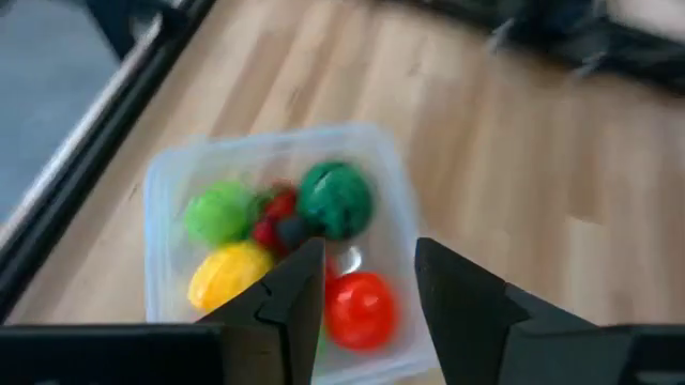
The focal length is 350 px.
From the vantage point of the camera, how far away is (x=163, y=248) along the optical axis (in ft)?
0.870

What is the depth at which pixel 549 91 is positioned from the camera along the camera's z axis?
37.3 centimetres

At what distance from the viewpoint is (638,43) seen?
0.365m

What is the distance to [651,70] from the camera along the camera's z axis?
0.382m

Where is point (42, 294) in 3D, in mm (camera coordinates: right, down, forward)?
(-215, 71, 244)

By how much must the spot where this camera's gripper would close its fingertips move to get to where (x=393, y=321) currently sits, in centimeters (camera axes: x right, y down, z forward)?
(2.2, 6.4, 11.9)

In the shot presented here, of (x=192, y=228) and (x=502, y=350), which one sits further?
(x=192, y=228)

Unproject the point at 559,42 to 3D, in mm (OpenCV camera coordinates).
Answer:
(237, -170, 380)

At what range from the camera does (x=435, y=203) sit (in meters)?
0.307

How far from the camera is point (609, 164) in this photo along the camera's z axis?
0.347 metres

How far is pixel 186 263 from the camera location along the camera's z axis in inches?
10.37

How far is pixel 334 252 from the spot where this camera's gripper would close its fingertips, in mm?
172

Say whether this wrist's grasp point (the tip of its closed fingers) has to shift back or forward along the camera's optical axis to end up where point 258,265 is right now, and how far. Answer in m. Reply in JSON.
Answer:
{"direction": "forward", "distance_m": 0.122}

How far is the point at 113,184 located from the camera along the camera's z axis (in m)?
0.279

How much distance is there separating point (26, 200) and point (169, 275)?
118mm

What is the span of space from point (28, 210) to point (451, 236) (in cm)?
32.6

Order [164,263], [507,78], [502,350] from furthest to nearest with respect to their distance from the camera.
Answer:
[507,78] → [164,263] → [502,350]

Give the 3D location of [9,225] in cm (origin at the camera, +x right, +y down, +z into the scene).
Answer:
(-24.1, 2.1, 24.6)

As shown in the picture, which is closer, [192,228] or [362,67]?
[192,228]

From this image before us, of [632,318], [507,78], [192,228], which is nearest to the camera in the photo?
[192,228]

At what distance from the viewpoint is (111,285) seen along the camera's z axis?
0.252 m

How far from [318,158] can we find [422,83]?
140 millimetres

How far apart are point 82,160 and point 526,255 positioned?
0.375 meters

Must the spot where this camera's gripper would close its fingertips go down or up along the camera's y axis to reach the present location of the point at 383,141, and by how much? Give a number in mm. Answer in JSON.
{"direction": "up", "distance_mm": 69}

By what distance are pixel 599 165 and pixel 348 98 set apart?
261mm

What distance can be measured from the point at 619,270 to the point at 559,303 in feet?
0.234
